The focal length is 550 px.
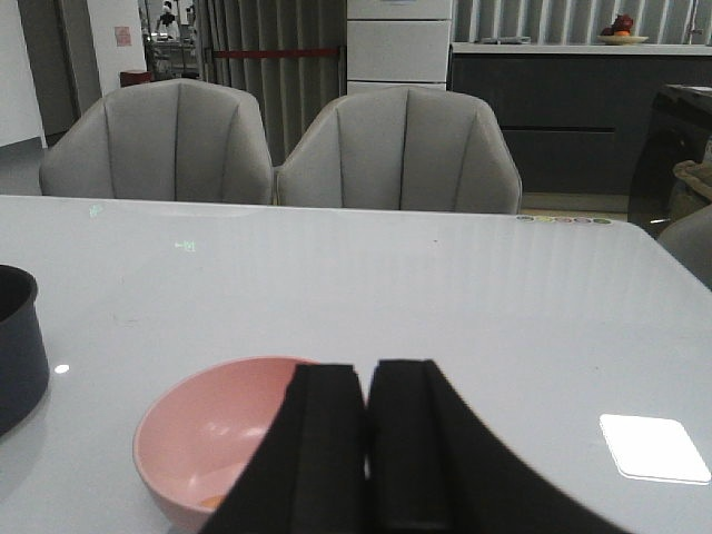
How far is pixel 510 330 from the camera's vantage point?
0.54 m

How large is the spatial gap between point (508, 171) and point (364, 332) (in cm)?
59.5

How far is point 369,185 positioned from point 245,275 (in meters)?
0.56

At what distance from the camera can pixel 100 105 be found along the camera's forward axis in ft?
3.90

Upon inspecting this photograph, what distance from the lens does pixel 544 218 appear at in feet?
2.83

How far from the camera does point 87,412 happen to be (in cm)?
41.7

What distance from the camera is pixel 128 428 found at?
1.313 feet

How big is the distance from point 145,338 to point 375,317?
0.22 m

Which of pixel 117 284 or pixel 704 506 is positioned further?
pixel 117 284

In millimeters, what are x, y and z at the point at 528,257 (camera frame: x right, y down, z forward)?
(231, 4, 719)

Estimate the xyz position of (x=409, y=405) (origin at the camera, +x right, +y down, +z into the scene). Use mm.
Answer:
(10, 27, 99)

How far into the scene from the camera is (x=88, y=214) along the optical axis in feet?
2.85

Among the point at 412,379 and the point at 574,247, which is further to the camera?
the point at 574,247

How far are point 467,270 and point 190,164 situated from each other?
761 mm

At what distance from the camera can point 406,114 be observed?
45.75 inches

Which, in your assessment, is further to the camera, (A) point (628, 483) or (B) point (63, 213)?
(B) point (63, 213)

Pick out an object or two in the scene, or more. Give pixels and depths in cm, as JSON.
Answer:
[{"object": "pink bowl", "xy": [210, 435], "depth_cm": 36.3}]

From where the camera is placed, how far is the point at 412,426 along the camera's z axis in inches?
3.69
